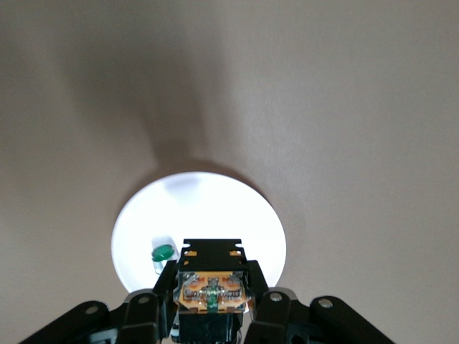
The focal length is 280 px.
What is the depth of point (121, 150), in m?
0.28
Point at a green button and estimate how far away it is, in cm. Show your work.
Pixel: (163, 252)
Edge pixels: (152, 255), (173, 249)
Apparent size = sqrt((173 - 152)^2 + (255 - 249)^2) = 22 px
Actual size ≈ 2.2 cm
Depth = focal length * actual size / apparent size = 280 * 2.2 / 22 = 28.0 cm
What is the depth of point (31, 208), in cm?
28.9
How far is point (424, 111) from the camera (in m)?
0.27
